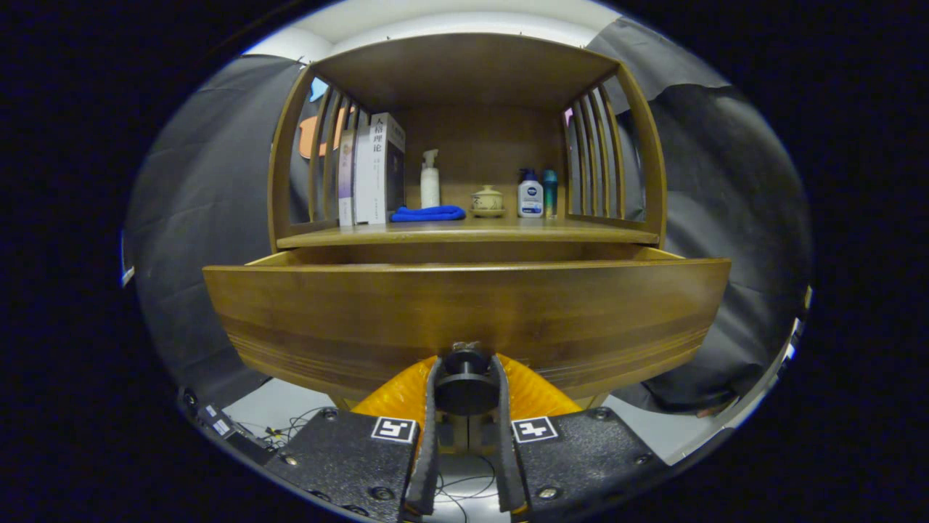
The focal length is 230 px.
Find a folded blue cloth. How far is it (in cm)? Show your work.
Location: (428, 213)
Edge pixels: (392, 214), (464, 212)
Apparent size = sqrt((464 - 392)**2 + (214 - 212)**2) = 72 px
Physical size ~ 14.1 cm
Depth = focal length * physical size / apparent size = 230 * 14.1 / 72 = 45.0 cm
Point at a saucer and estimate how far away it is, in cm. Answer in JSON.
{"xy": [487, 200], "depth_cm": 49.4}
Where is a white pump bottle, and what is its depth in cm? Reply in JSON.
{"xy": [430, 181], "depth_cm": 50.8}
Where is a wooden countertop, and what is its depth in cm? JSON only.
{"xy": [464, 232], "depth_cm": 24.5}
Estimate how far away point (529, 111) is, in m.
0.490
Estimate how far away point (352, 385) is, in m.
0.150
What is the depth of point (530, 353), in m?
0.151
